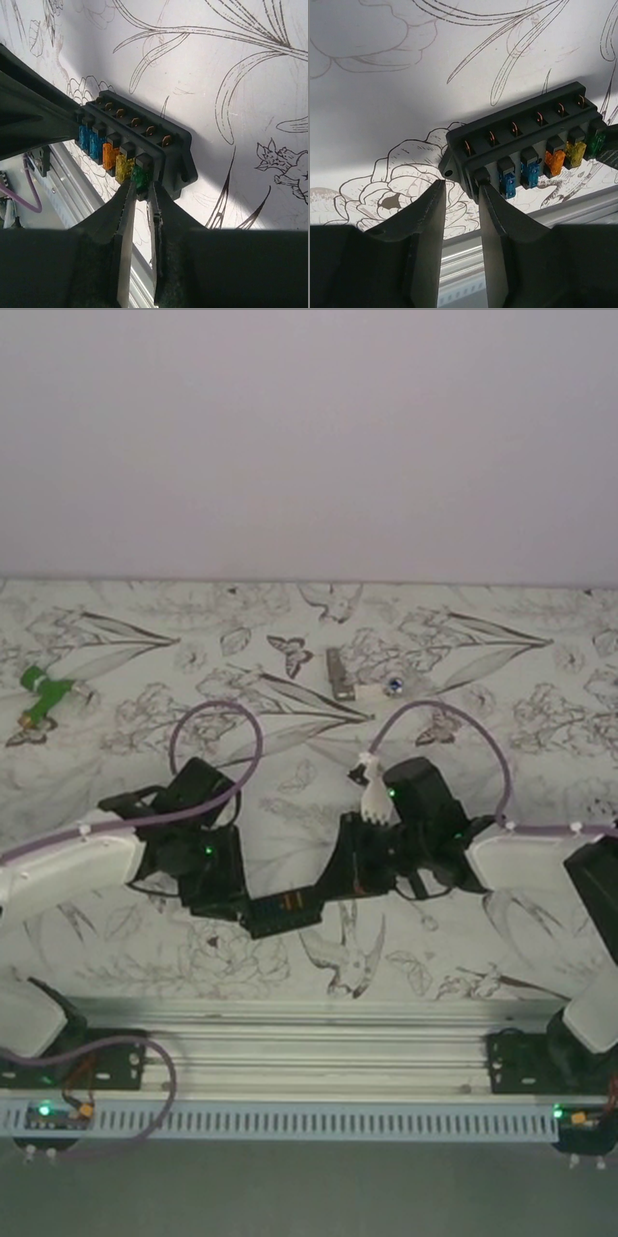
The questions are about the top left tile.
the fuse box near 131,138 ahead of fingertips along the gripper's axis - 3 centimeters.
